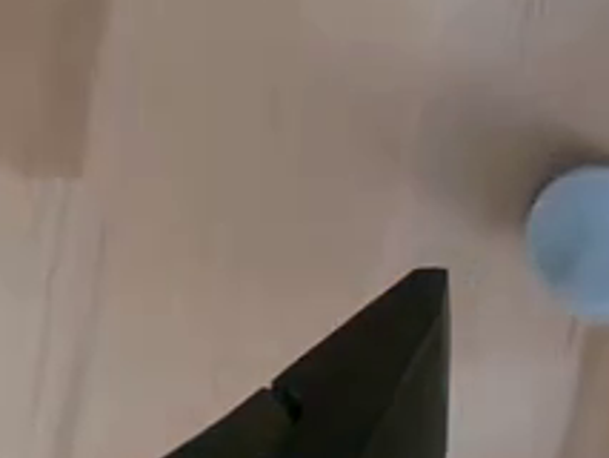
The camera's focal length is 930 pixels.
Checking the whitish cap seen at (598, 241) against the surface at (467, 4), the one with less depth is the whitish cap seen at (598, 241).
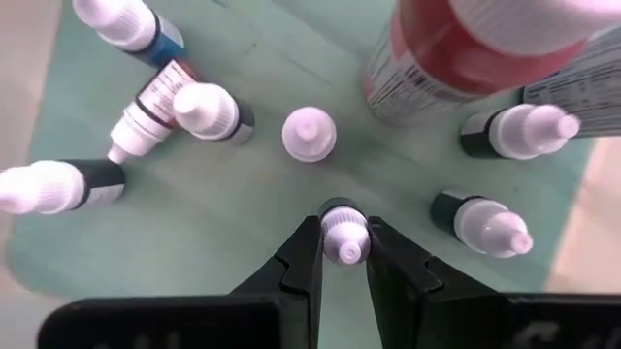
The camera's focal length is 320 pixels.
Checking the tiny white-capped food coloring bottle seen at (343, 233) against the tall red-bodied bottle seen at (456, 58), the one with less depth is the tall red-bodied bottle.
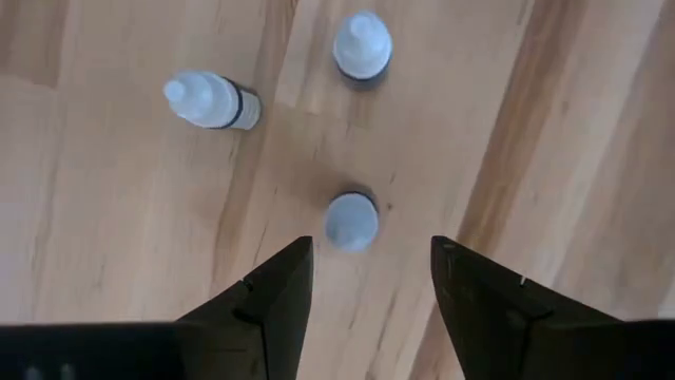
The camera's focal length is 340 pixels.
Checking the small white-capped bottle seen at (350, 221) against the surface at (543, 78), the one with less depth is the small white-capped bottle seen at (350, 221).
